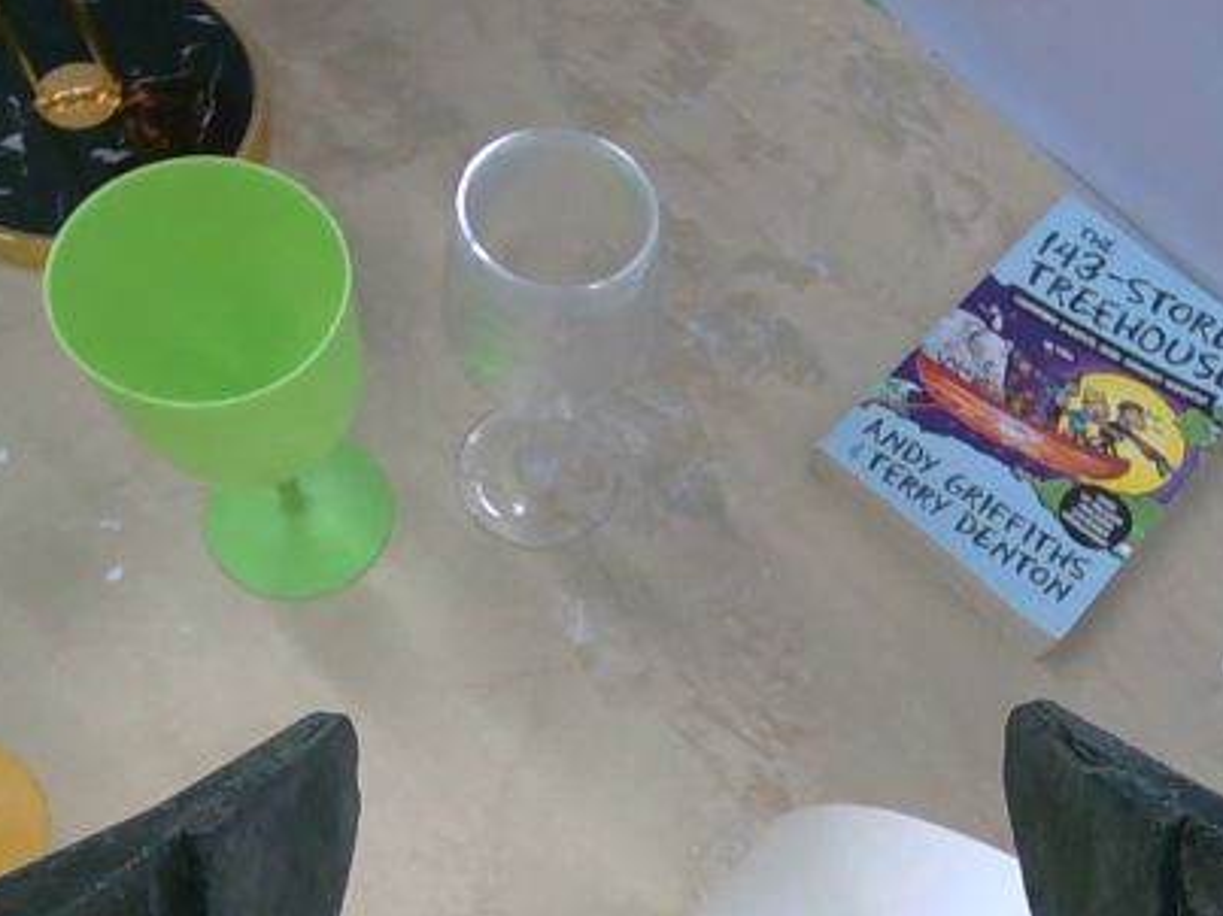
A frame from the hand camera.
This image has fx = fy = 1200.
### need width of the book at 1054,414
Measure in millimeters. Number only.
129

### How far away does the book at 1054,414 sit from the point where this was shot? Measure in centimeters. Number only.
52.9

